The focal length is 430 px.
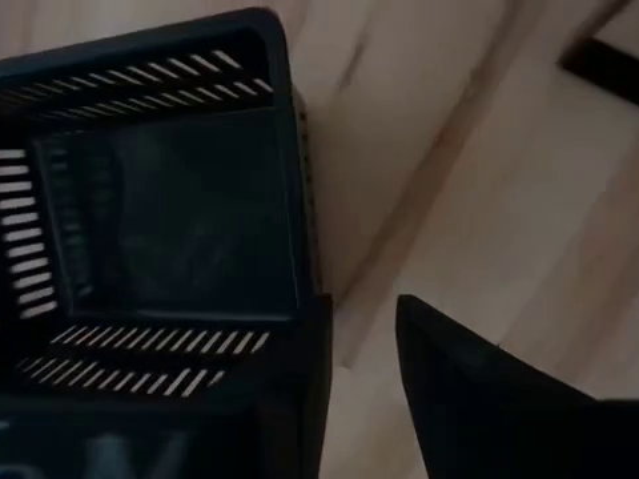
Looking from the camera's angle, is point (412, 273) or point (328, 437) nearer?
point (412, 273)

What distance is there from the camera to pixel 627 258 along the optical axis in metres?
0.13

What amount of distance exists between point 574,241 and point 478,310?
0.125 ft

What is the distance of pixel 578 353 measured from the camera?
141 millimetres

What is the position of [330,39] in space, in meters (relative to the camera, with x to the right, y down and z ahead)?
(0.004, -0.067, 0.144)

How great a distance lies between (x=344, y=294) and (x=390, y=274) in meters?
0.02

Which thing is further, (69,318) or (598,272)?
(69,318)

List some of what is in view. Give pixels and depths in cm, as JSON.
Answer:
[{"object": "black basket", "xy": [117, 214], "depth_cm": 18.4}]

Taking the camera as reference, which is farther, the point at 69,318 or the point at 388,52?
the point at 69,318

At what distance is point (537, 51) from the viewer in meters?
0.13

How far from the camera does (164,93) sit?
0.14 m

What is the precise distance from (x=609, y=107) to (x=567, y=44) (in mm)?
22

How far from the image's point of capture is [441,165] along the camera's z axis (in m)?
0.14

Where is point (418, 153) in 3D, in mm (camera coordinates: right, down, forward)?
(33, -29, 143)

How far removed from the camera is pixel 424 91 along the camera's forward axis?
0.14 metres

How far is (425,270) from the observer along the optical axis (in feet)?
0.49

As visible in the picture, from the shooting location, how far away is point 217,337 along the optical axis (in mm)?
172

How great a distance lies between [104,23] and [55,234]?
93mm
